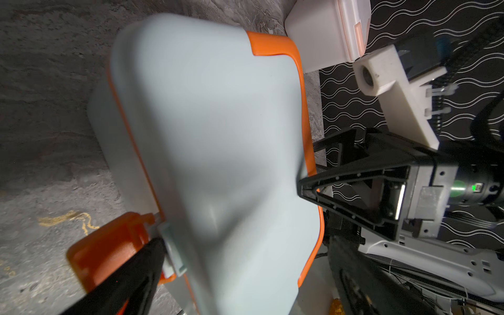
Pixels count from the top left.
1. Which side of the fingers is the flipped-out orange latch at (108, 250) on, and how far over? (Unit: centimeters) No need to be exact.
left 7
